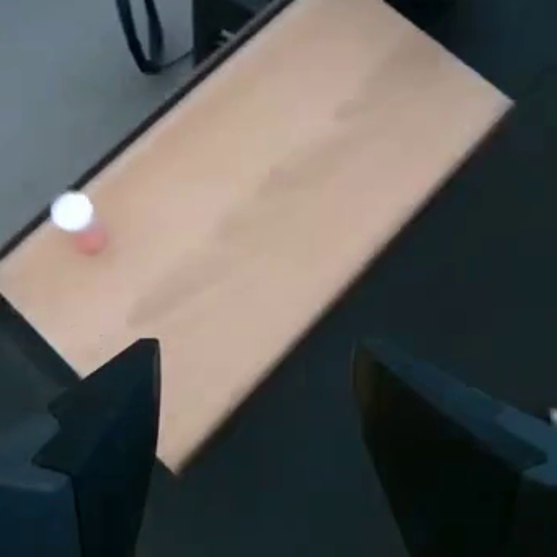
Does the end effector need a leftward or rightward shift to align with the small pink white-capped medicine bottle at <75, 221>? left
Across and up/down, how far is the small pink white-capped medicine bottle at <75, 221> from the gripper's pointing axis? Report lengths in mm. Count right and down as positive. [-97, 33]
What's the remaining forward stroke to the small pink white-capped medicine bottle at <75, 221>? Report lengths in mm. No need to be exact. 236
